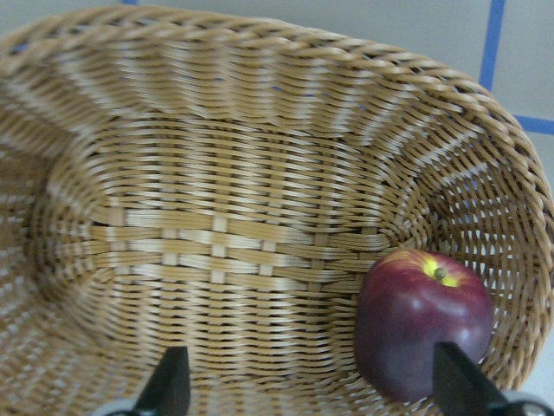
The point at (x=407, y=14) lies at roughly 0.263m from the camera.
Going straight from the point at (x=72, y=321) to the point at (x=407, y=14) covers 0.291m.
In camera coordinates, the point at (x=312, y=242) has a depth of 0.268m.
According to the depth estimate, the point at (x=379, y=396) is 0.266m from the camera.
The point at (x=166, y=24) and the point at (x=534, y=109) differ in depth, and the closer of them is the point at (x=166, y=24).
